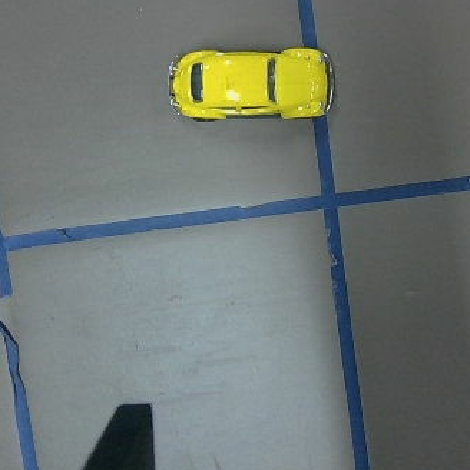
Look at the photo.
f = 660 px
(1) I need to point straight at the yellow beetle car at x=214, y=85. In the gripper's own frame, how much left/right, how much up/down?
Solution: Left by 7.0 cm, up by 9.2 cm.
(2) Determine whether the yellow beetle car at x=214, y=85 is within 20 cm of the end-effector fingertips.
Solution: No.
